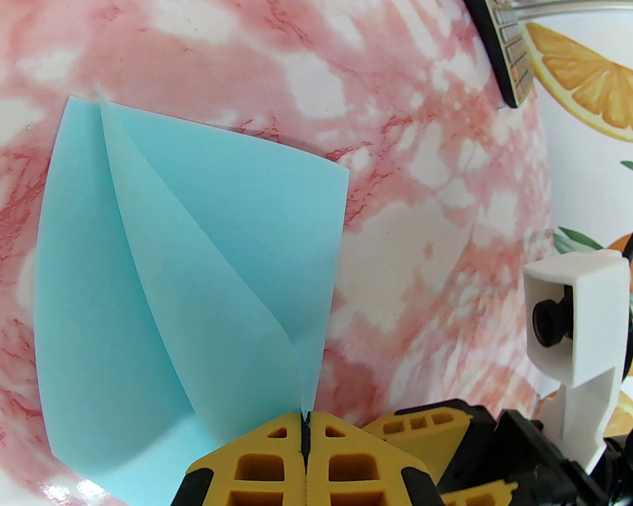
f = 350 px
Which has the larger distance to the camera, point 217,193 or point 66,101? Point 217,193.
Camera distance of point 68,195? 7.0 cm.
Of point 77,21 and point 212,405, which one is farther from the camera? Point 212,405.
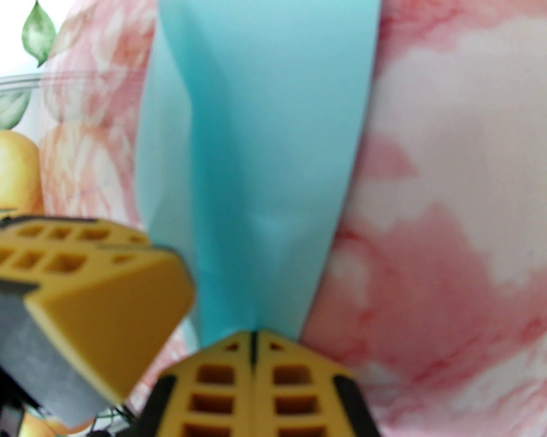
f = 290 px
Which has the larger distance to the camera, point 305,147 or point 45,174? Point 45,174.
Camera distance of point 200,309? 9.8 cm.
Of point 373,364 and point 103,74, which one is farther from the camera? Point 103,74.
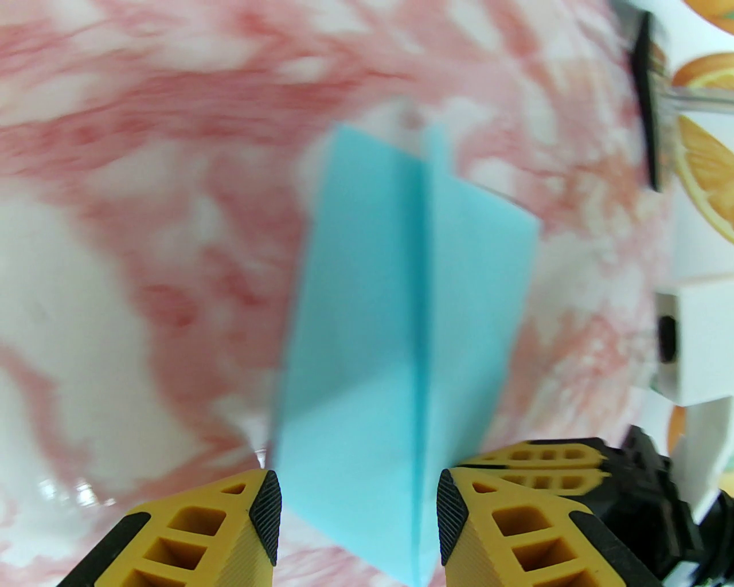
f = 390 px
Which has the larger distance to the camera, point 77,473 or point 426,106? Point 426,106.
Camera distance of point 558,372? 19.1 cm.
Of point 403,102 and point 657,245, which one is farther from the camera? Point 657,245.
